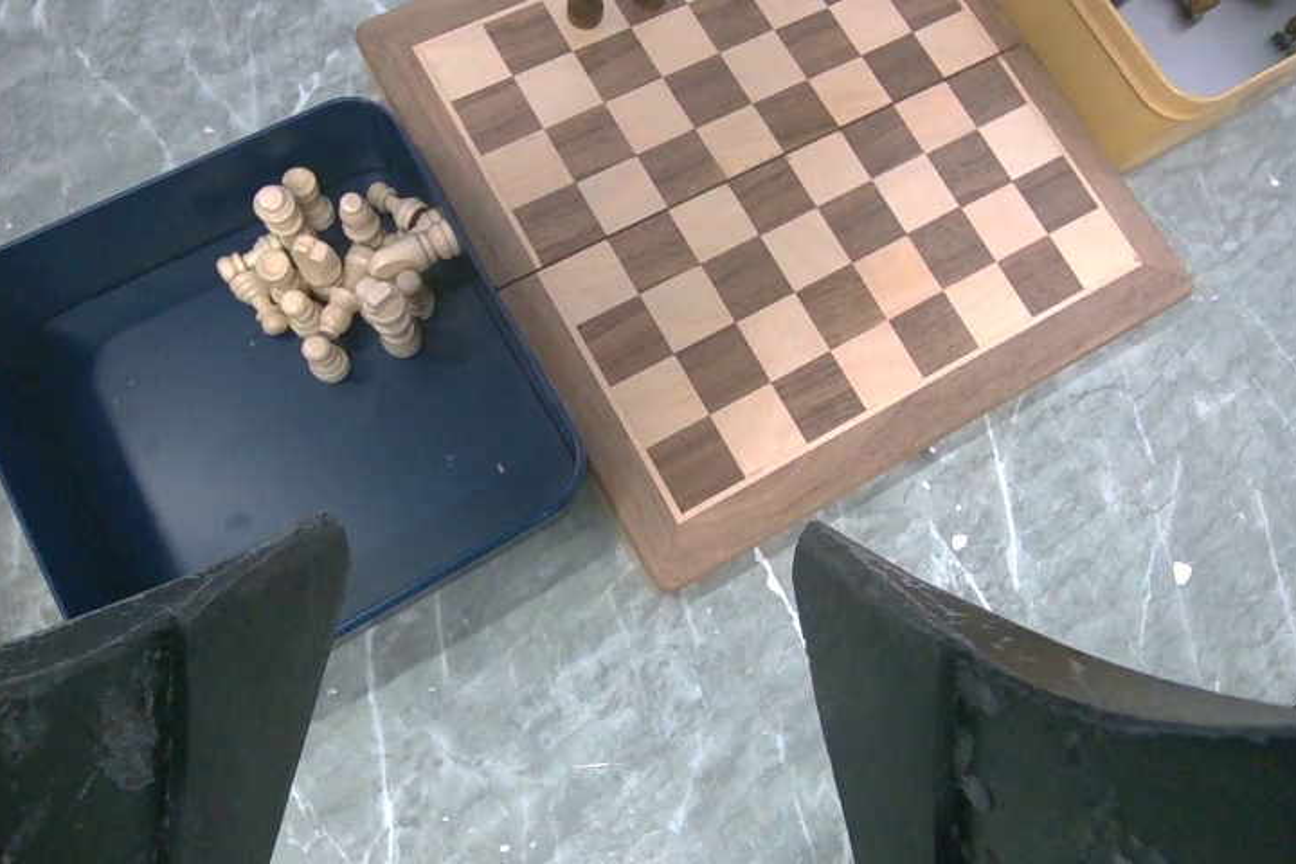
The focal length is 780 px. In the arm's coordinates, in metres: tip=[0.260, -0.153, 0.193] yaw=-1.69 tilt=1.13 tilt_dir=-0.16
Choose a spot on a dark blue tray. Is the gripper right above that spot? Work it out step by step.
Dark blue tray: at (173, 441)
Spot straight below the gripper: (546, 581)
Error right in the picture ≈ -0.160 m
Error up in the picture ≈ 0.055 m
Picture right, in the arm's axes = (cos(yaw), sin(yaw)) = (cos(-1.69), sin(-1.69)) = (-0.119, -0.993)
Picture up, in the arm's axes = (-sin(yaw), cos(yaw)) = (0.993, -0.119)
Move = error right * picture right + error up * picture up = -0.160 * (-0.119, -0.993) + 0.055 * (0.993, -0.119) = (0.074, 0.152) m
Goal = tip + move = (0.260, -0.153) + (0.074, 0.152) = (0.334, -0.001) m
Length of the move = sqrt(0.074^2 + 0.152^2) = 0.169 m
Lined up (within 0.02 m)? 0.169 >= 0.02, so no
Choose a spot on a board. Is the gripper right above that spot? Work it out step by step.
Board: at (821, 238)
Spot straight below the gripper: (546, 581)
Error right in the picture ≈ 0.118 m
Error up in the picture ≈ 0.150 m
Picture right, in the arm's axes = (cos(yaw), sin(yaw)) = (cos(-1.69), sin(-1.69)) = (-0.119, -0.993)
Picture up, in the arm's axes = (-sin(yaw), cos(yaw)) = (0.993, -0.119)
Move = error right * picture right + error up * picture up = 0.118 * (-0.119, -0.993) + 0.150 * (0.993, -0.119) = (0.135, -0.135) m
Goal = tip + move = (0.260, -0.153) + (0.135, -0.135) = (0.395, -0.288) m
Length of the move = sqrt(0.135^2 + (-0.135)^2) = 0.191 m
Lined up (within 0.02 m)? 0.191 >= 0.02, so no
